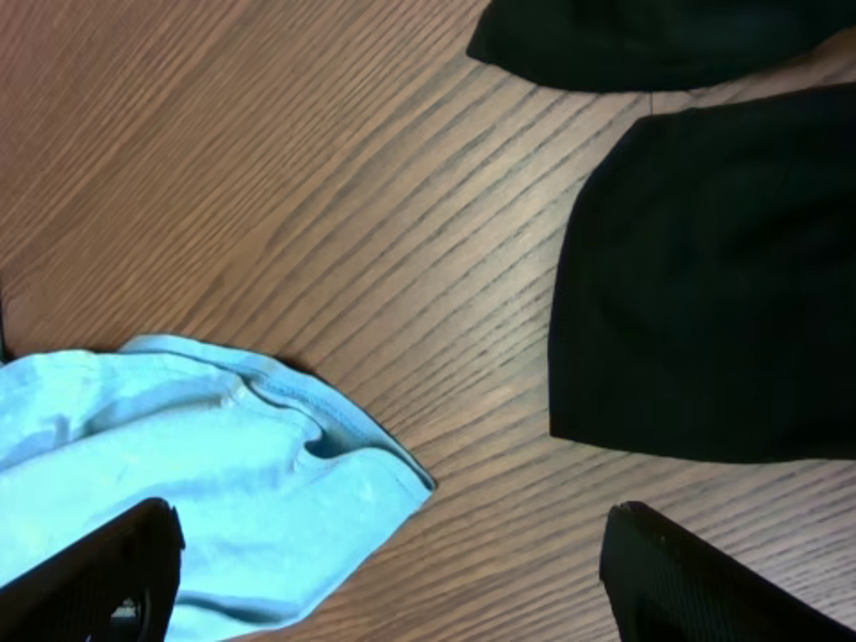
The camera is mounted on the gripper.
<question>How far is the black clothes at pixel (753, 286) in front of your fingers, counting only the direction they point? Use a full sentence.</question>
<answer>The approach depth from the fingertips to the black clothes at pixel (753, 286) is about 0.095 m.</answer>
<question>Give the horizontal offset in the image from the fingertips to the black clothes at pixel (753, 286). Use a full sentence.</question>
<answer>To be in line with the black clothes at pixel (753, 286), the fingertips should slide 0.112 m to the right.</answer>
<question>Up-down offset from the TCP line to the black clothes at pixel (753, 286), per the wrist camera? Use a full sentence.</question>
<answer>In the wrist view, the vertical jog that puts the tool tip in line with the black clothes at pixel (753, 286) is 0.007 m up.</answer>
